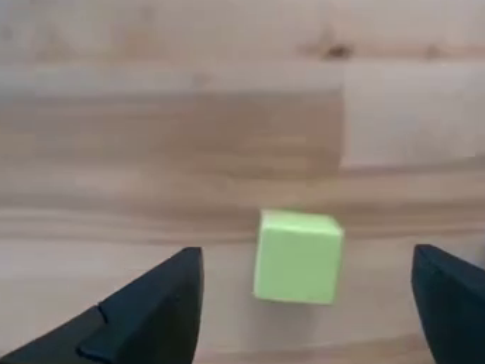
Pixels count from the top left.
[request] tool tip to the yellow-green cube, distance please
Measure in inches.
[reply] about 2.6 inches
